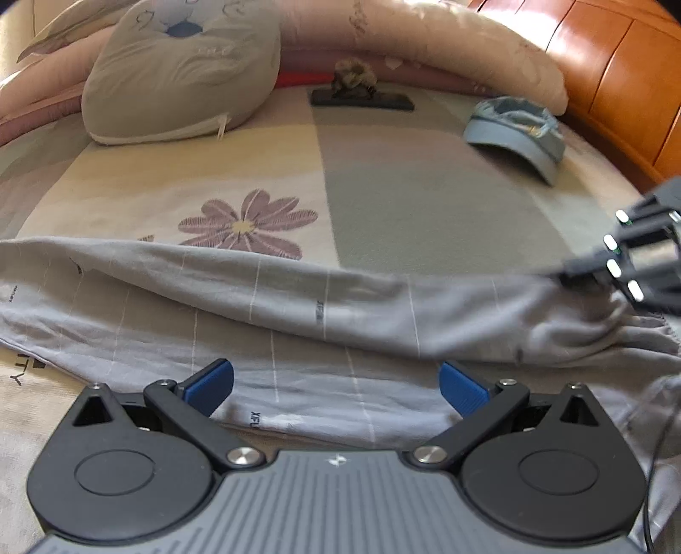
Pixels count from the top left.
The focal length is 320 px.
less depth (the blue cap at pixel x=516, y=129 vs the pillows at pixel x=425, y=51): blue cap
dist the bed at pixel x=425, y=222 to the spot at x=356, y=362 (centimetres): 14.1
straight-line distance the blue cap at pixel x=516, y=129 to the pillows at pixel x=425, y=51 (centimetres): 27.6
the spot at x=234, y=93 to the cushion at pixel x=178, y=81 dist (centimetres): 7.7
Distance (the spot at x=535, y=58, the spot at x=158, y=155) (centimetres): 83.2
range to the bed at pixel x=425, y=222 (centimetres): 25.3
